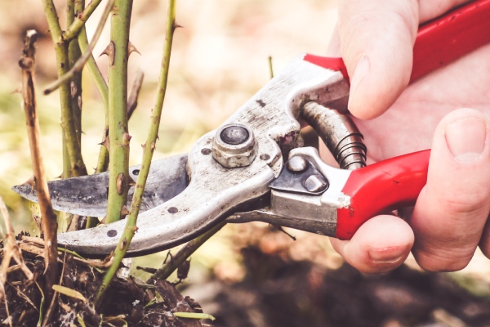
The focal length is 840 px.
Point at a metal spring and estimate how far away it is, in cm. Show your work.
Pixel: (337, 135)
Edges: (308, 102), (365, 166)
Apparent size = sqrt((365 - 308)**2 + (166 - 102)**2) = 86 px
Actual size ~ 2.5 cm
Depth = focal length * actual size / apparent size = 840 * 2.5 / 86 = 24.4 cm
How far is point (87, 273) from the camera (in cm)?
19.6
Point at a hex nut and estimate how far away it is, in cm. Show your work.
Pixel: (234, 150)
Edges: (212, 149), (257, 149)
Apparent size = 257 - 212 = 45 px
Actual size ~ 1.2 cm
Depth = focal length * actual size / apparent size = 840 * 1.2 / 45 = 22.4 cm
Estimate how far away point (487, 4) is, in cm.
27.0
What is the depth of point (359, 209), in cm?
22.4
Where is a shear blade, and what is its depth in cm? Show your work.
Pixel: (97, 189)
Edges: (15, 192), (187, 177)
Apparent size = sqrt((187 - 15)**2 + (192 - 177)**2) = 173 px
Actual size ~ 4.5 cm
Depth = focal length * actual size / apparent size = 840 * 4.5 / 173 = 21.8 cm
